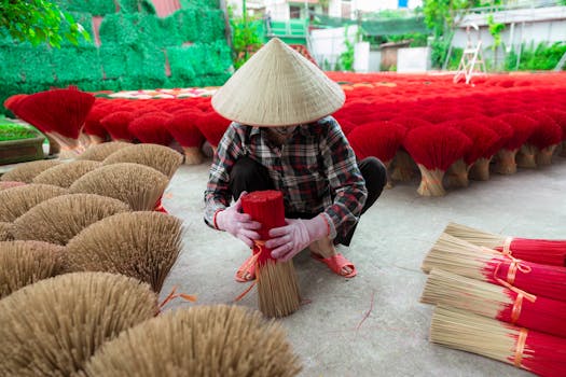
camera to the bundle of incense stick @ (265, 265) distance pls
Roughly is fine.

About 4 feet.

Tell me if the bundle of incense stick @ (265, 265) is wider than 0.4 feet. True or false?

False.

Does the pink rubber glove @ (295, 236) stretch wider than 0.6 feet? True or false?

False.

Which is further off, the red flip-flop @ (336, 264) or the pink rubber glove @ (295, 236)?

The red flip-flop.

